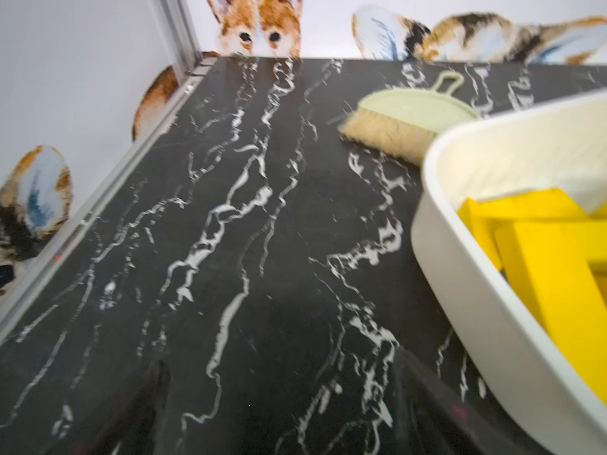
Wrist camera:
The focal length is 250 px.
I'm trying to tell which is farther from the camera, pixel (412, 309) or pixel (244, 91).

I'd go with pixel (244, 91).

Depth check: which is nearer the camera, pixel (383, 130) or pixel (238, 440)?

Pixel (238, 440) is closest.

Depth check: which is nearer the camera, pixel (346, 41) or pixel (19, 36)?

pixel (19, 36)

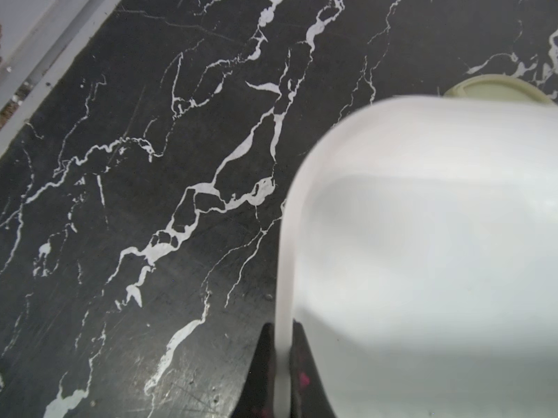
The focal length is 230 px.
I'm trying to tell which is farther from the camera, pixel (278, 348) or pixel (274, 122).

I'd go with pixel (274, 122).

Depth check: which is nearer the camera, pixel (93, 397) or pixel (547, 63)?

Pixel (93, 397) is closest.

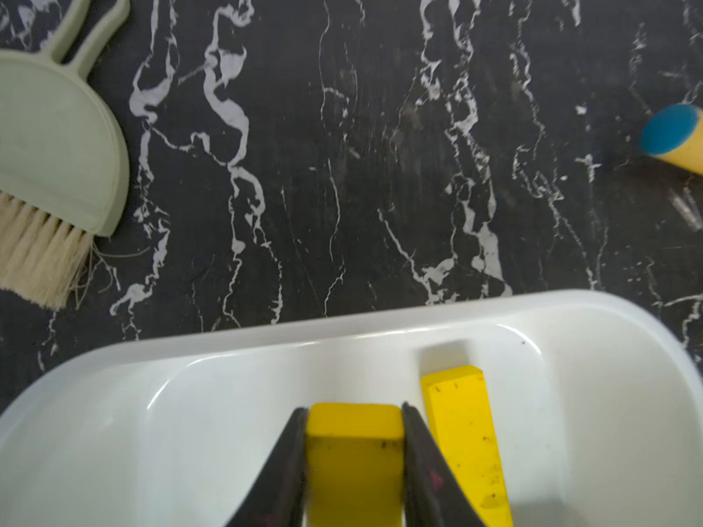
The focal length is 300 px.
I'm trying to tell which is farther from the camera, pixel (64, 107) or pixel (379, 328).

I'd go with pixel (64, 107).

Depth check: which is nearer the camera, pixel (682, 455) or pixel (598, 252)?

Pixel (682, 455) is closest.

